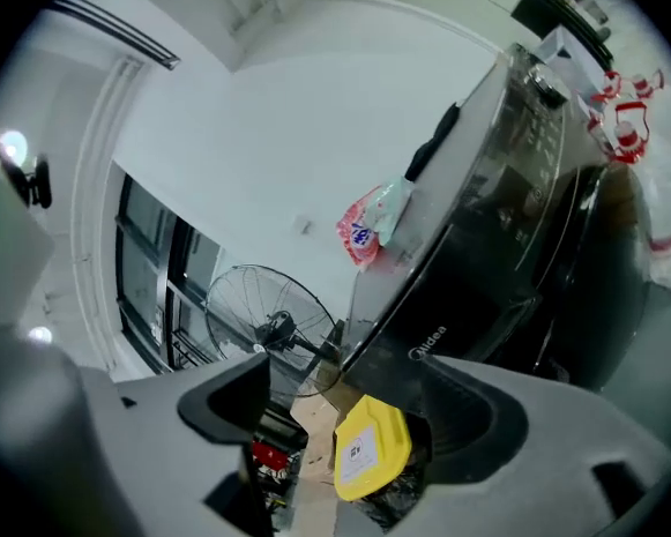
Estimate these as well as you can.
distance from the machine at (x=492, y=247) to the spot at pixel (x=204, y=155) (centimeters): 160
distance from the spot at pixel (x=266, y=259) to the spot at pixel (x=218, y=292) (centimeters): 89
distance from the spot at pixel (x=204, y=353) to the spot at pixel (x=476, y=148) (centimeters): 271
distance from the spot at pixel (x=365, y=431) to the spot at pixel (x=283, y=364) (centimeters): 125
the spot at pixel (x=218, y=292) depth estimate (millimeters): 1520
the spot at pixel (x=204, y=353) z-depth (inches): 70
